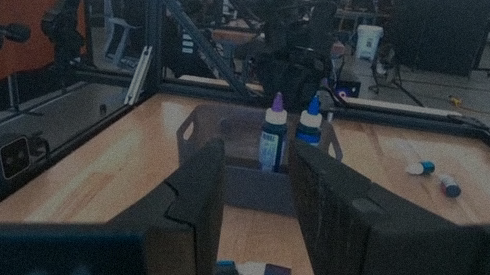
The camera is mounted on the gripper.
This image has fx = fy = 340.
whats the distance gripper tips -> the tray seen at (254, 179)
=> roughly 272 millimetres
